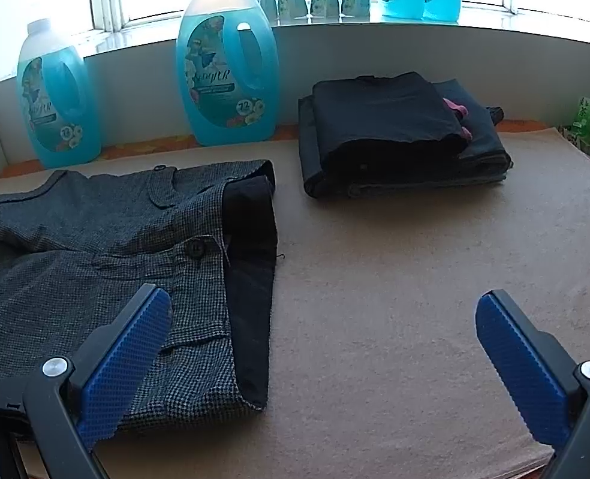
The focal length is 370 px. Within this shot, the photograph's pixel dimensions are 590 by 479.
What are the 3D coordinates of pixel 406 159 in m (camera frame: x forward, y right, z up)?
(0.376, 0.119, 0.084)

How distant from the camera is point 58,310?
11.20 inches

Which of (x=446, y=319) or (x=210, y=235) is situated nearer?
(x=446, y=319)

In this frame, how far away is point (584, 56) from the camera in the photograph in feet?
1.760

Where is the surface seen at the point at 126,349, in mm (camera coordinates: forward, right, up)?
(86, -43, -30)

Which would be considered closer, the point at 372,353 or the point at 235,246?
the point at 372,353

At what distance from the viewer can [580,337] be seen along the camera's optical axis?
23.1 cm

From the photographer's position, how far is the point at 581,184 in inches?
16.19

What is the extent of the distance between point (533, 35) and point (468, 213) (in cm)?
46.2

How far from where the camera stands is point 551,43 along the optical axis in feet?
1.733

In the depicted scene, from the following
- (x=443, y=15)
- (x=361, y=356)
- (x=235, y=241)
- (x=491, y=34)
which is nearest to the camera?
(x=361, y=356)

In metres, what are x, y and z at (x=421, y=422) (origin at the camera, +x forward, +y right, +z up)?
(0.209, 0.078, -0.122)

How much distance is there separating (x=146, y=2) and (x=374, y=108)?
121.3 centimetres

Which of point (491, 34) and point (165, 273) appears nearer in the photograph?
point (165, 273)

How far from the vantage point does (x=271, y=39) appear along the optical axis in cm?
51.0

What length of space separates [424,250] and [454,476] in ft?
0.719

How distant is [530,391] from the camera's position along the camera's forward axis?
7.2cm

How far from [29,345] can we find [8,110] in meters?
0.625

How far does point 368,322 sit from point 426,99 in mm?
302

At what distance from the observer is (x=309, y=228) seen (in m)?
0.388

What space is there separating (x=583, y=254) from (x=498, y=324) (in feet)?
1.071

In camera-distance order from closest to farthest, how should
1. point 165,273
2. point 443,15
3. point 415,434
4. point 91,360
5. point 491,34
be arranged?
point 91,360 → point 415,434 → point 165,273 → point 491,34 → point 443,15

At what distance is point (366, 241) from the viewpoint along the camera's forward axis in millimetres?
363
